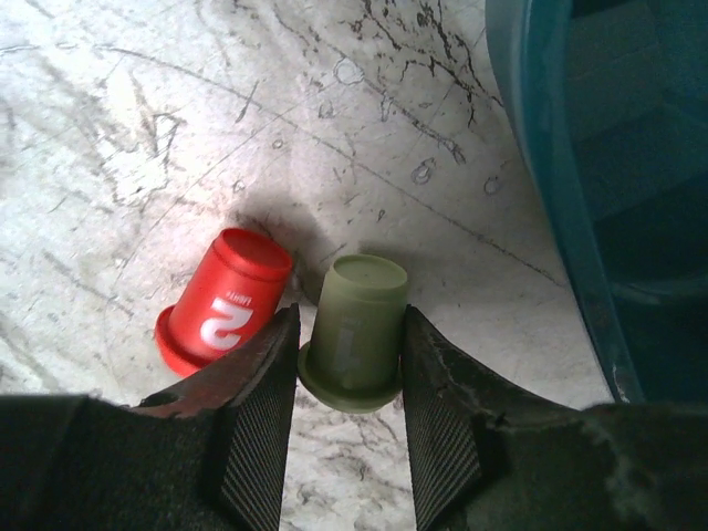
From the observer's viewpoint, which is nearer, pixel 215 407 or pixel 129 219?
pixel 215 407

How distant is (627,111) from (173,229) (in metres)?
0.140

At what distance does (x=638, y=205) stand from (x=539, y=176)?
0.300 feet

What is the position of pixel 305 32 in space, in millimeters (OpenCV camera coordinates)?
(-13, -61, 111)

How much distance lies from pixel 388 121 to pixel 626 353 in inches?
3.26

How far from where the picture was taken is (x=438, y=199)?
13.7 cm

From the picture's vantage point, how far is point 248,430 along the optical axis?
0.242 ft

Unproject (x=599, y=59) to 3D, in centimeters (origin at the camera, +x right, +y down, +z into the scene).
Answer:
(6.3, -5.4, 11.1)

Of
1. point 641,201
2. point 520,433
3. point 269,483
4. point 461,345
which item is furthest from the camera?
point 461,345

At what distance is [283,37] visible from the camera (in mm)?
112

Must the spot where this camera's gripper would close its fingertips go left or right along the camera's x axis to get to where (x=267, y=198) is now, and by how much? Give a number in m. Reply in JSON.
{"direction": "left", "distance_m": 0.022}

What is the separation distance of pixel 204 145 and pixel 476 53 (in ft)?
0.263

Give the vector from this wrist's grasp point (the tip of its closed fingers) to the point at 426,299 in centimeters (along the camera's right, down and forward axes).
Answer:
(3.1, -0.7, 0.9)

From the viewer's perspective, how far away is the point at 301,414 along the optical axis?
7.60 inches

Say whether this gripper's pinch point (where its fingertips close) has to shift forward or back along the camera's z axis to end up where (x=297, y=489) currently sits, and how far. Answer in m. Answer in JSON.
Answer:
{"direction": "forward", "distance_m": 0.076}

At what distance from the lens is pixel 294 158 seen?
0.425 ft

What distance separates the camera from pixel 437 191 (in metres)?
0.135

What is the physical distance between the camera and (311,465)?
0.214 metres

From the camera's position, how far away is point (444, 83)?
4.64 inches

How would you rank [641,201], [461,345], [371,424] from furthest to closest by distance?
[371,424], [461,345], [641,201]

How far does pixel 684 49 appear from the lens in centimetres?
11.0

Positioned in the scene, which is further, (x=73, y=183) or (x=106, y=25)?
(x=73, y=183)

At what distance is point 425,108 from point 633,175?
65 mm

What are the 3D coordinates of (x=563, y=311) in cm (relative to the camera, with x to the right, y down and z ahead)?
(7.7, 1.6, 16.1)

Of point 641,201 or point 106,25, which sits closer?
point 106,25

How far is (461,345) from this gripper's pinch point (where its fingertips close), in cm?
5.3
